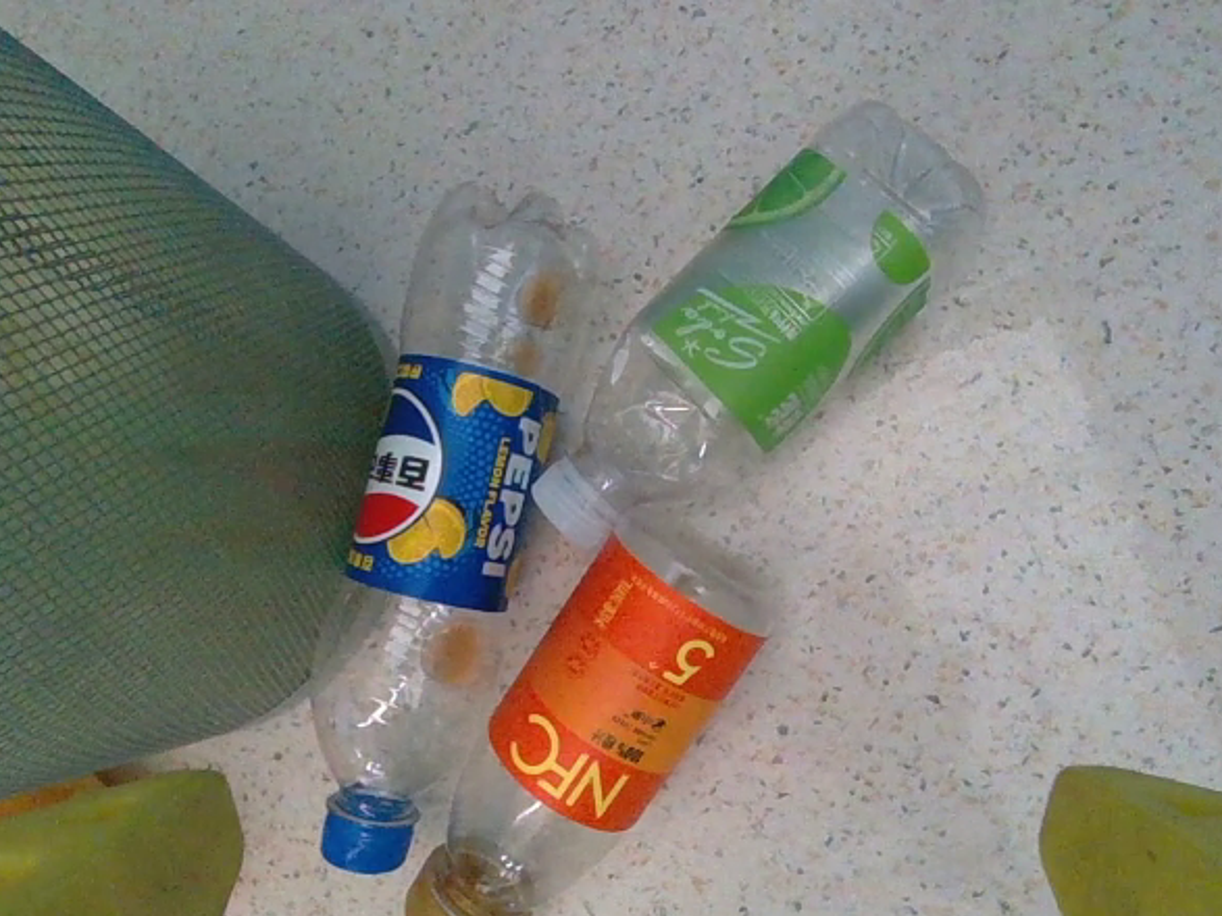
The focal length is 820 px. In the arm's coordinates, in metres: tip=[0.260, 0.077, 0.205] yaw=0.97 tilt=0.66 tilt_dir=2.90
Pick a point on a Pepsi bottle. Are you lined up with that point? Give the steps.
Pepsi bottle: pixel (446, 490)
Going straight down, the gripper lands at: (789, 692)
Gap right in the picture ~ -0.099 m
Gap up in the picture ~ 0.067 m
Picture right, in the arm's axes = (cos(yaw), sin(yaw)) = (cos(0.97), sin(0.97)) = (0.565, 0.825)
Picture up, in the arm's axes = (-sin(yaw), cos(yaw)) = (-0.825, 0.565)
Move = gap right * picture right + gap up * picture up = -0.099 * (0.565, 0.825) + 0.067 * (-0.825, 0.565) = (-0.111, -0.044) m
Target = tip + move = (0.260, 0.077) + (-0.111, -0.044) = (0.149, 0.033) m
Length of the move = sqrt((-0.111)**2 + (-0.044)**2) = 0.119 m
Lined up (within 0.02 m)? 0.119 >= 0.02, so no
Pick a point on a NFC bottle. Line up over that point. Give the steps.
NFC bottle: pixel (623, 710)
Going straight down, the gripper lands at: (789, 692)
Gap right in the picture ~ -0.042 m
Gap up in the picture ~ -0.001 m
Picture right, in the arm's axes = (cos(yaw), sin(yaw)) = (cos(0.97), sin(0.97)) = (0.565, 0.825)
Picture up, in the arm's axes = (-sin(yaw), cos(yaw)) = (-0.825, 0.565)
Move = gap right * picture right + gap up * picture up = -0.042 * (0.565, 0.825) + (-0.001) * (-0.825, 0.565) = (-0.023, -0.035) m
Target = tip + move = (0.260, 0.077) + (-0.023, -0.035) = (0.237, 0.042) m
Length of the move = sqrt((-0.023)**2 + (-0.035)**2) = 0.042 m
Already lined up (within 0.02 m)? 0.042 >= 0.02, so no
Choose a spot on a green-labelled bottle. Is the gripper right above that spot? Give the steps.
Green-labelled bottle: pixel (790, 313)
Going straight down, the gripper lands at: (789, 692)
Gap right in the picture ~ 0.010 m
Gap up in the picture ~ 0.111 m
Picture right, in the arm's axes = (cos(yaw), sin(yaw)) = (cos(0.97), sin(0.97)) = (0.565, 0.825)
Picture up, in the arm's axes = (-sin(yaw), cos(yaw)) = (-0.825, 0.565)
Move = gap right * picture right + gap up * picture up = 0.010 * (0.565, 0.825) + 0.111 * (-0.825, 0.565) = (-0.086, 0.071) m
Target = tip + move = (0.260, 0.077) + (-0.086, 0.071) = (0.174, 0.148) m
Length of the move = sqrt((-0.086)**2 + 0.071**2) = 0.112 m
Lined up (within 0.02 m)? 0.112 >= 0.02, so no
